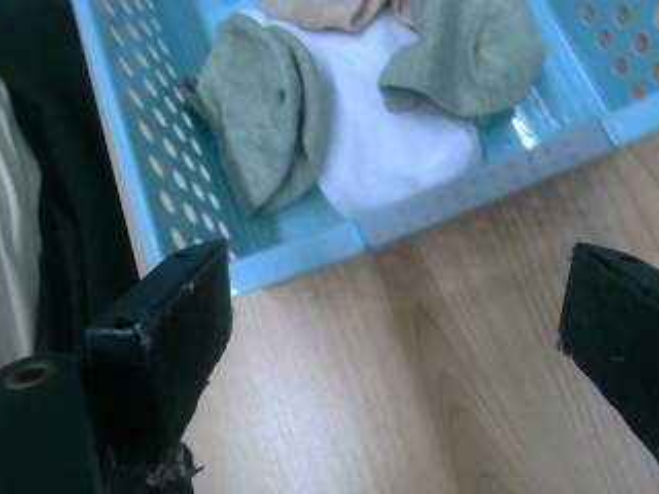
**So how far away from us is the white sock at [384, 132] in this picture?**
20.3 cm

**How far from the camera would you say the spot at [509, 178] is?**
13.2 cm

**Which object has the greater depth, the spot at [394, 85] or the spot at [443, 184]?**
the spot at [394, 85]

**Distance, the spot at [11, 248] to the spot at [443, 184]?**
23.7 cm

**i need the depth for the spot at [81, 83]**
28.8 cm

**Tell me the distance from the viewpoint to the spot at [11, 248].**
24.9 cm

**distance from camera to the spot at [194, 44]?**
25.4 cm

